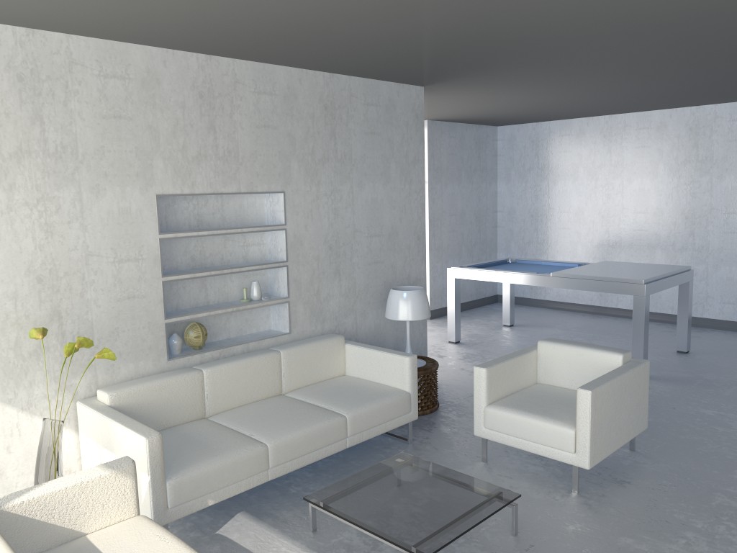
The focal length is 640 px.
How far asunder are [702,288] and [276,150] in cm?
546

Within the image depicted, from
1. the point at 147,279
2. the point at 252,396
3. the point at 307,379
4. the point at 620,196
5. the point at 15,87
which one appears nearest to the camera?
the point at 15,87

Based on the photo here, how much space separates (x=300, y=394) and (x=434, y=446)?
0.94 meters

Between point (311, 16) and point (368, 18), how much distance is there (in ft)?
0.91

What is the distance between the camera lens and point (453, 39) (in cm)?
361

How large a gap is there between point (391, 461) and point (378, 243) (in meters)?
1.99

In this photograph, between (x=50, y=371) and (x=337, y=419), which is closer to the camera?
(x=50, y=371)

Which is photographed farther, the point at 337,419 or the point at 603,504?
the point at 337,419

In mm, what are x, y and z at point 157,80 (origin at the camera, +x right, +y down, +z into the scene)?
(-1202, -1116, 3631)

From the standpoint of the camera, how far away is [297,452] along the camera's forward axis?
3.48m

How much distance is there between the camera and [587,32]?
354cm

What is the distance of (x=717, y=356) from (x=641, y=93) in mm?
2608

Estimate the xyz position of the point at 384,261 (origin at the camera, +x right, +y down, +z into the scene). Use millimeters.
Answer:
(129, -118, 5099)

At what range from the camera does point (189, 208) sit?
4.07 metres

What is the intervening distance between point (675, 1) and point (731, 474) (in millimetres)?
2596

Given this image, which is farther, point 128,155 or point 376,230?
point 376,230

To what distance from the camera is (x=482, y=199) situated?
881 cm

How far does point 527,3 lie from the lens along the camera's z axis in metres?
2.95

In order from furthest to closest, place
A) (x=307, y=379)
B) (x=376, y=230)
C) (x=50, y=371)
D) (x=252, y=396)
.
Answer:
(x=376, y=230)
(x=307, y=379)
(x=252, y=396)
(x=50, y=371)

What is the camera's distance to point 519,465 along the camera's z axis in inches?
151

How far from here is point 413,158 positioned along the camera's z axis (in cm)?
525

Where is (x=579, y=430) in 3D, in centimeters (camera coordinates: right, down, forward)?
(113, 83, 342)

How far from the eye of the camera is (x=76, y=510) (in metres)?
2.46
